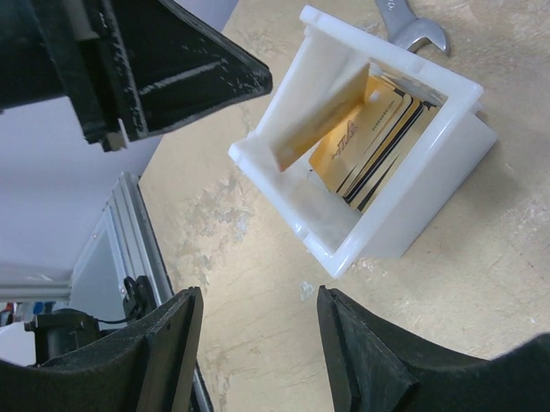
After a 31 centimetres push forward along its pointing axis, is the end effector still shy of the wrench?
No
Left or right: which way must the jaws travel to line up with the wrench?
right
